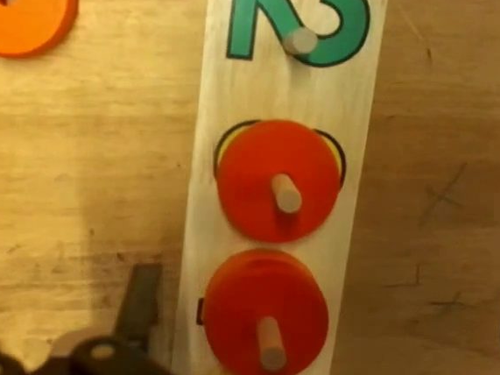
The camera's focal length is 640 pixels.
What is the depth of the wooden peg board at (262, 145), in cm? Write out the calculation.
Real size: about 5.3 cm
Opposite edges: (194, 137), (364, 159)
Size in the image = sqrt((364 - 194)^2 + (159 - 137)^2) = 171 px
Depth = focal length * real size / size in the image = 640 * 5.3 / 171 = 19.8 cm
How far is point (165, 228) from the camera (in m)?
0.21
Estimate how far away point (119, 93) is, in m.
0.20
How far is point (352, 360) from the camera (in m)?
0.23
